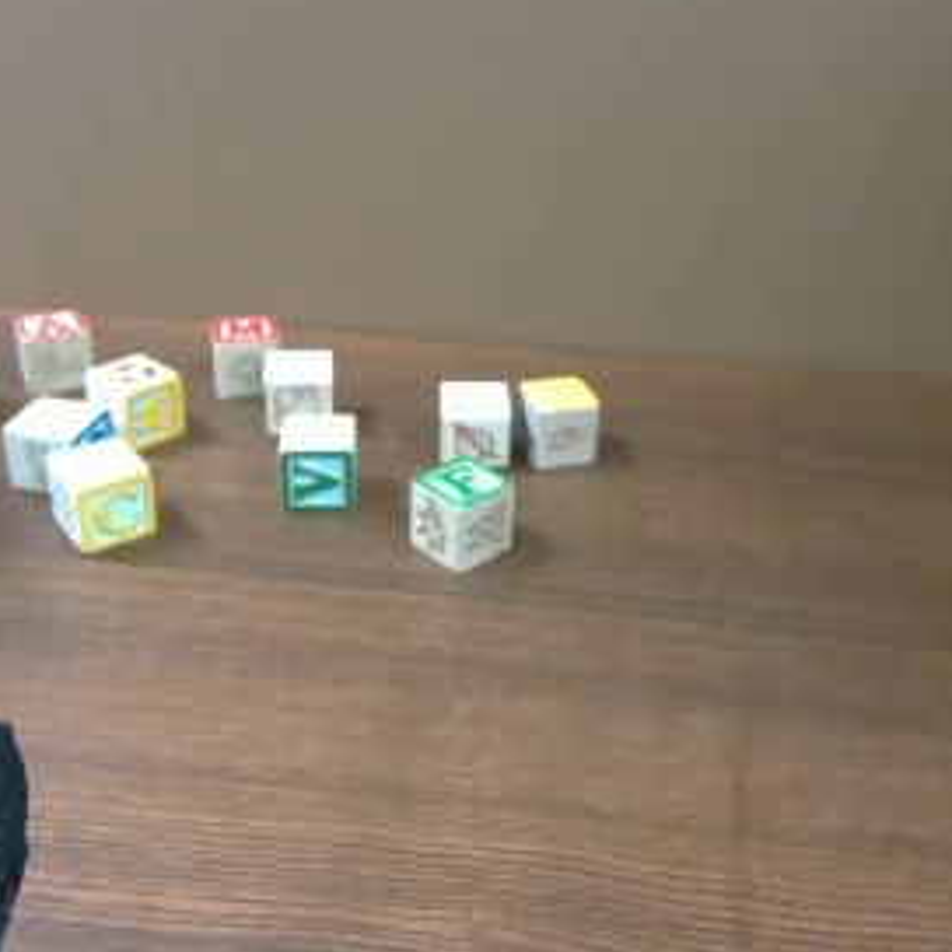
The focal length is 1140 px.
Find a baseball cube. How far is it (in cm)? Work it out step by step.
Pixel: (131, 383)
Edges: (123, 357), (153, 447)
Size in pixels = sqrt((153 - 123)**2 + (447 - 357)**2) = 95 px
True size ~ 4.3 cm
Distance = focal length * true size / size in pixels = 1140 * 4.3 / 95 = 51.6 cm
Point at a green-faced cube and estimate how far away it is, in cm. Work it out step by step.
Pixel: (316, 435)
Edges: (318, 414), (318, 509)
Size in pixels = 509 - 414 = 95 px
True size ~ 3.9 cm
Distance = focal length * true size / size in pixels = 1140 * 3.9 / 95 = 46.8 cm
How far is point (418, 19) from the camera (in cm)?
56.9
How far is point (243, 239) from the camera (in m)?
0.620
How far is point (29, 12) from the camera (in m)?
0.571
